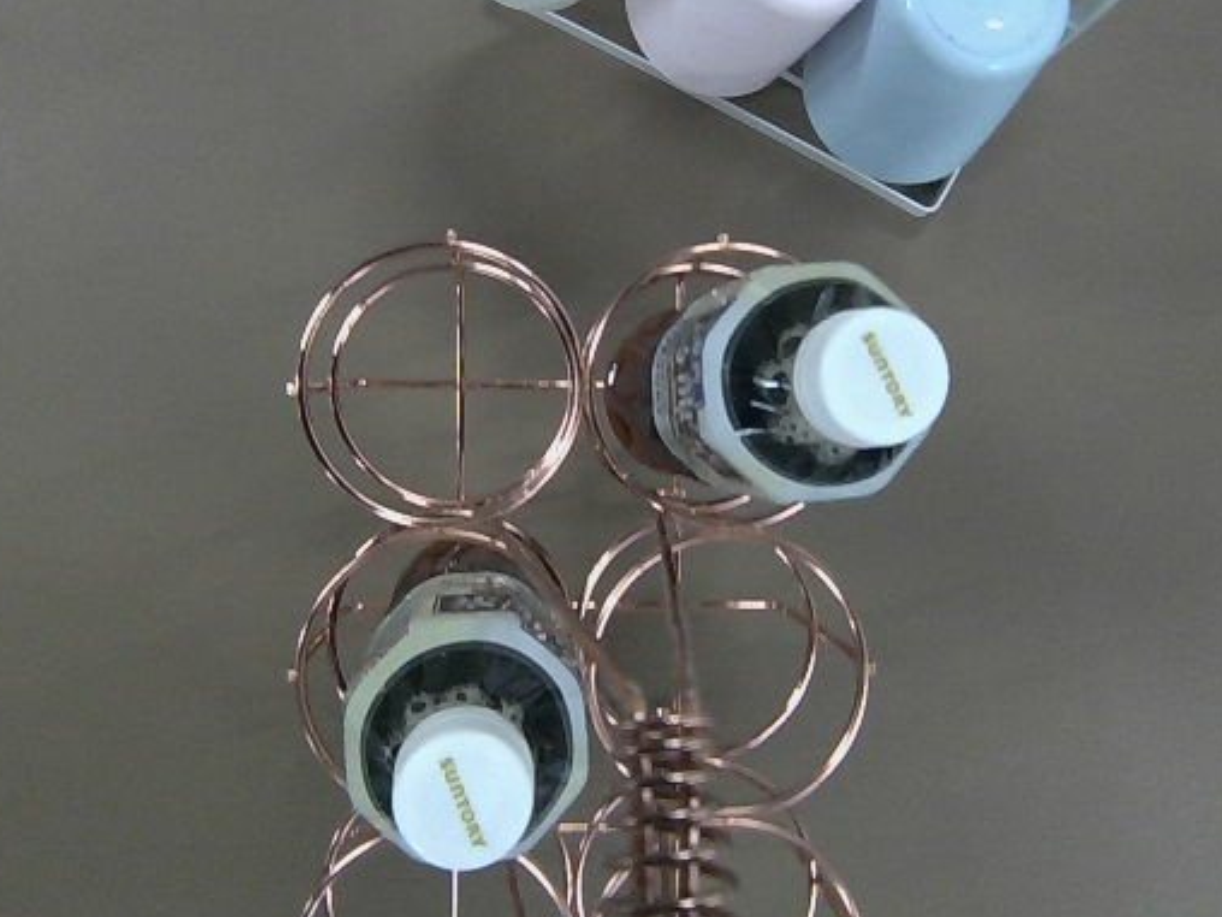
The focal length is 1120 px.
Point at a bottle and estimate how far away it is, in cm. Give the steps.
Position in the image: (465, 653)
Edges: (347, 706), (583, 706)
Size in the image = 583 - 347 = 236 px
Real size ~ 6.3 cm
Depth = focal length * real size / size in the image = 1120 * 6.3 / 236 = 29.9 cm
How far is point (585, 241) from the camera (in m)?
0.520
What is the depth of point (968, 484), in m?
0.514
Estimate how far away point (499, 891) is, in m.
0.524
